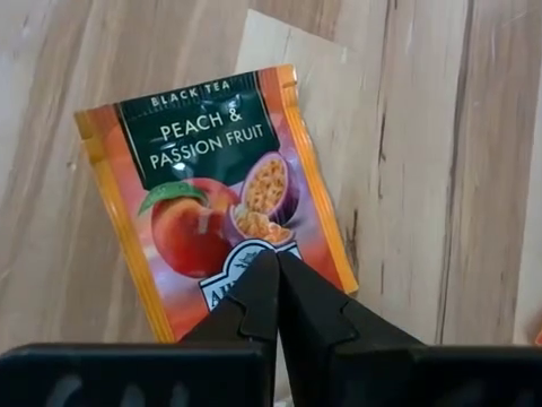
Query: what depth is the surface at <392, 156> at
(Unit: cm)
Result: approximately 16.8 cm
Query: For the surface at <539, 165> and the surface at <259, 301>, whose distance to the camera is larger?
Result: the surface at <539, 165>
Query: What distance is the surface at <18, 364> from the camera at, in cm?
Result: approximately 3.2 cm
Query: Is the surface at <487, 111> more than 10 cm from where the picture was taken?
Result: yes
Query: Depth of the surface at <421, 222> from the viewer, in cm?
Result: approximately 17.3 cm
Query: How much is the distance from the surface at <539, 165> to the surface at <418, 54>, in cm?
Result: approximately 8.8 cm
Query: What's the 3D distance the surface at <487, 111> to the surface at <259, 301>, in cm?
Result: approximately 16.9 cm
